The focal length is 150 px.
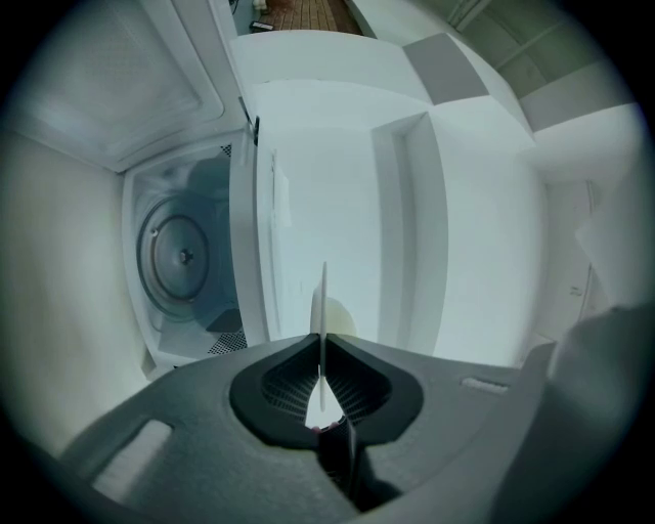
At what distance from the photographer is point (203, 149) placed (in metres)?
0.139

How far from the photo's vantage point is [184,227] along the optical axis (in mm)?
254

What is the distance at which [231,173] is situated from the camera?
0.145 metres

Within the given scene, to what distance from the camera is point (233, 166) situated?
0.473 feet

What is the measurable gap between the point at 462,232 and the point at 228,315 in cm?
69.7

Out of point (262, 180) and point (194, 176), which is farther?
point (194, 176)

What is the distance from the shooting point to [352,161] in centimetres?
49.4

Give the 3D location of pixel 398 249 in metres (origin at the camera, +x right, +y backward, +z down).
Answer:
(0.276, -0.543, -0.033)

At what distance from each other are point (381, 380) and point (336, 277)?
47.1cm

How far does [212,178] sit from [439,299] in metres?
0.707

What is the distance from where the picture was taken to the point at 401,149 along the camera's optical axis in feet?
1.659

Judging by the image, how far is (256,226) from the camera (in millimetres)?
154

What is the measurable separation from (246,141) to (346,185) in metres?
0.413

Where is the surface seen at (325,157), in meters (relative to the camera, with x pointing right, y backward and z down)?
(0.005, -0.482, -0.353)

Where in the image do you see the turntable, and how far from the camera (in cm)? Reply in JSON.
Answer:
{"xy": [180, 253], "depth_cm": 24.2}

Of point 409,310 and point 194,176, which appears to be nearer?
point 194,176

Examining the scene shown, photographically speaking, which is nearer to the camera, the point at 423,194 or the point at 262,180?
the point at 262,180

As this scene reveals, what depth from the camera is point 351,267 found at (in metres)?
0.530
